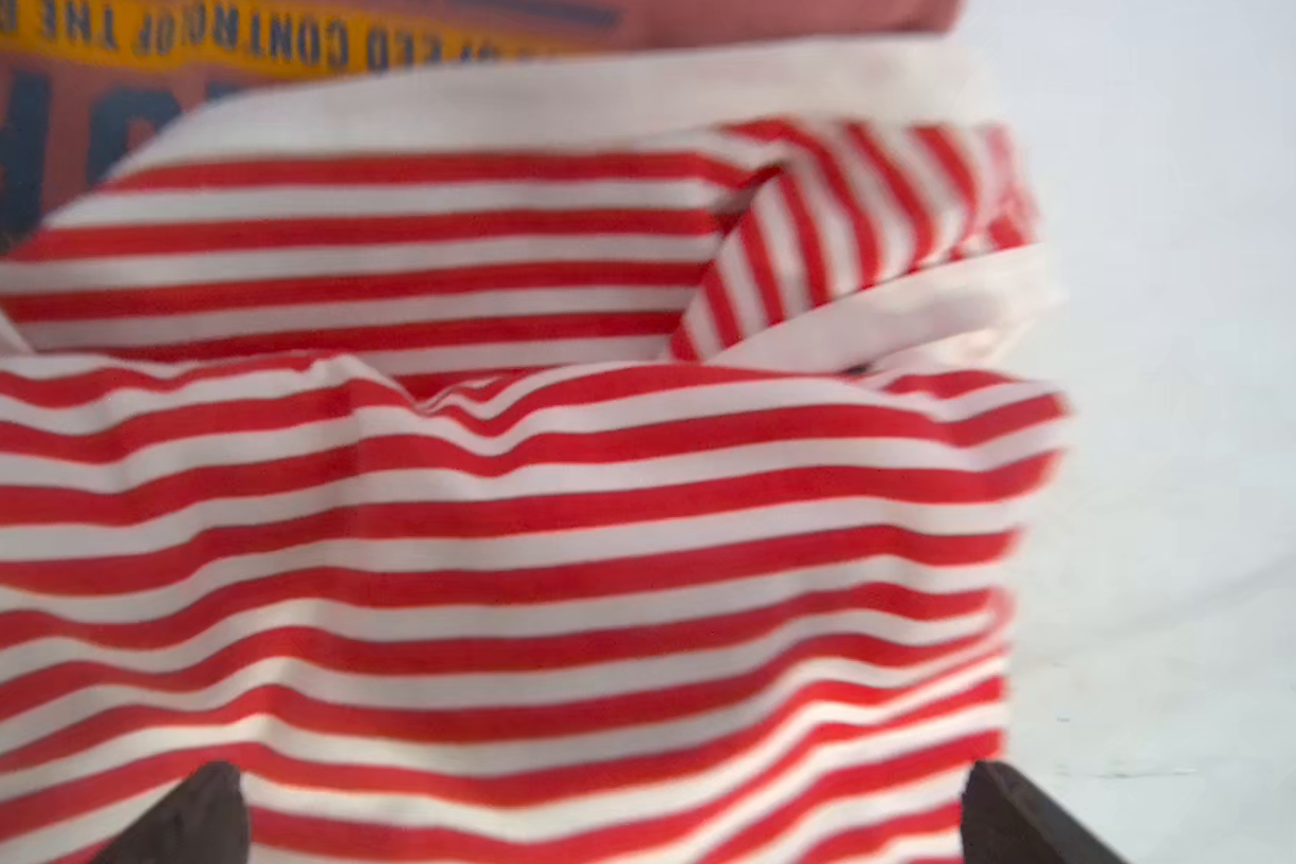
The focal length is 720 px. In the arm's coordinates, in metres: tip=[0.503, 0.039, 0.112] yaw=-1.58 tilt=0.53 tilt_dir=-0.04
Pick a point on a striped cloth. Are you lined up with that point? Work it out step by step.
Striped cloth: at (668, 584)
Spot straight below the gripper: (598, 638)
Gap right in the image ≈ 0.011 m
Gap up in the image ≈ 0.025 m
Image right, in the arm's axes = (cos(yaw), sin(yaw)) = (cos(-1.58), sin(-1.58)) = (-0.009, -1.000)
Image up, in the arm's axes = (-sin(yaw), cos(yaw)) = (1.000, -0.009)
Move = gap right * image right + gap up * image up = 0.011 * (-0.009, -1.000) + 0.025 * (1.000, -0.009) = (0.025, -0.011) m
New position = tip + move = (0.503, 0.039) + (0.025, -0.011) = (0.528, 0.028) m
Distance to move = sqrt(0.025^2 + (-0.011)^2) = 0.027 m
Lined up (within 0.02 m)? 0.027 >= 0.02, so no
